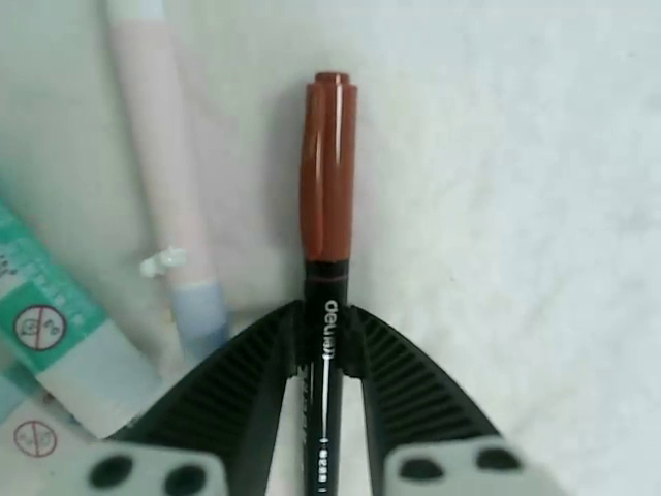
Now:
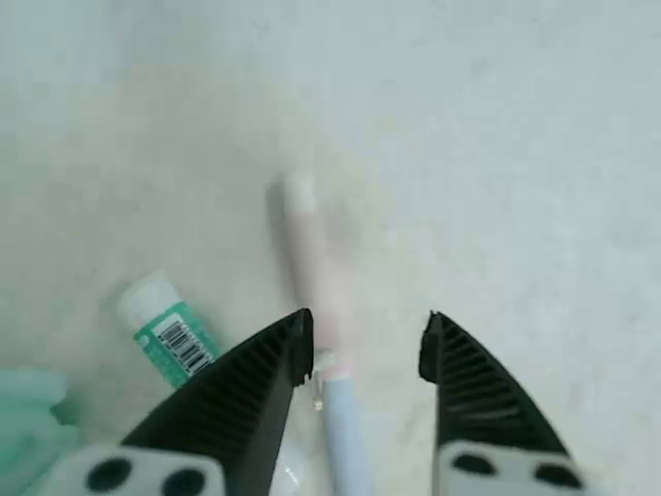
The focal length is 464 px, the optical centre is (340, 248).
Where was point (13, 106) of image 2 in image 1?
out of view
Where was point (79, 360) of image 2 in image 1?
out of view
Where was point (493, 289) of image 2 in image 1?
[461, 182]
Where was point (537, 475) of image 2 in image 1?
on the gripper
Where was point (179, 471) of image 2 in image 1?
on the gripper
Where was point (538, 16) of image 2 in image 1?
out of view
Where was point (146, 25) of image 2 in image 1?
out of view
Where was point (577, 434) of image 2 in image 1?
[542, 375]
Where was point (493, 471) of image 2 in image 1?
on the gripper
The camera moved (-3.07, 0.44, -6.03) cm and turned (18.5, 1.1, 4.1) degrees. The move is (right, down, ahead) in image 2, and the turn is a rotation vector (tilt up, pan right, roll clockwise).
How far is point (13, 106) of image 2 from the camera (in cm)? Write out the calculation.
In image 1: out of view, so can't triangulate
Estimated depth ≈ 18.3 cm
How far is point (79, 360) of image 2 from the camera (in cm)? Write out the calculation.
In image 1: out of view, so can't triangulate
Estimated depth ≈ 17.7 cm
